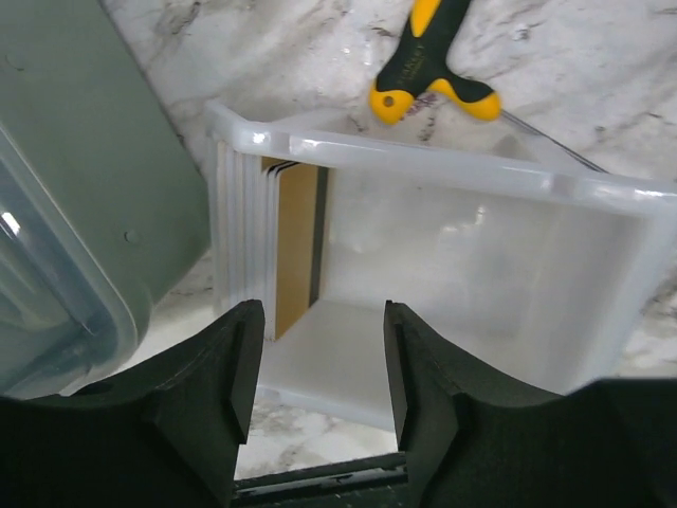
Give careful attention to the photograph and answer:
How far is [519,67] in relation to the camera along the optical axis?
0.594ft

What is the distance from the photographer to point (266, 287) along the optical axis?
19.3 cm

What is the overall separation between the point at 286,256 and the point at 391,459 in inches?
7.38

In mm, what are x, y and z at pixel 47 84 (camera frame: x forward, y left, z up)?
(152, 109, 65)

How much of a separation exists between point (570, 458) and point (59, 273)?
0.147 metres

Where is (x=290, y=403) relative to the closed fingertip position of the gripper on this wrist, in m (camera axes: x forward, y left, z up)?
(0.037, 0.016, -0.046)

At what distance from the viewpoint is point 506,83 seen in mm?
185

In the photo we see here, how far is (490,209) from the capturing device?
20.8cm

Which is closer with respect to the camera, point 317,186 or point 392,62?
point 392,62

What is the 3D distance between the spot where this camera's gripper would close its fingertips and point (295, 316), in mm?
76

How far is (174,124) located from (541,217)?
0.661 feet

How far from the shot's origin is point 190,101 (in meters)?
0.222

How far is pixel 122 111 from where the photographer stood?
0.188 meters

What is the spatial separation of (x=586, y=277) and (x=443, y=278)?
3.36 inches

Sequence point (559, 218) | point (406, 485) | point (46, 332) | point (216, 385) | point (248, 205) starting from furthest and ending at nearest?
1. point (406, 485)
2. point (559, 218)
3. point (248, 205)
4. point (46, 332)
5. point (216, 385)

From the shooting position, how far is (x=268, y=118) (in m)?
0.216

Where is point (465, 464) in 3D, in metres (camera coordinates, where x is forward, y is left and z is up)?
(0.061, -0.018, -0.030)

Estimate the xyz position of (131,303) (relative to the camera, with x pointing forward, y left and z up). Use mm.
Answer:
(147, 75, -16)

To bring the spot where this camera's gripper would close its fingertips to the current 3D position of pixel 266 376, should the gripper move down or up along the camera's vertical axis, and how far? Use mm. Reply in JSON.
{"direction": "down", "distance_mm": 34}

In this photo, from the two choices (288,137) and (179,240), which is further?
(179,240)

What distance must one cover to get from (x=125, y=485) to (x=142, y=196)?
0.142m

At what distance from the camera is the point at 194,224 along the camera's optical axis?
208mm

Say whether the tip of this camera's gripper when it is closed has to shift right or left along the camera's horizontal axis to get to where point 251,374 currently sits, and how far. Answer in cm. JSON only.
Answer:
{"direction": "left", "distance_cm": 2.3}

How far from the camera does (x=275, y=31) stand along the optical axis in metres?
0.198

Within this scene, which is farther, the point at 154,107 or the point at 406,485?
the point at 406,485

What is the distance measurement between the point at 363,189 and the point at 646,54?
0.133 m

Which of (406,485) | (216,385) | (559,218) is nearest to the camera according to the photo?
(216,385)
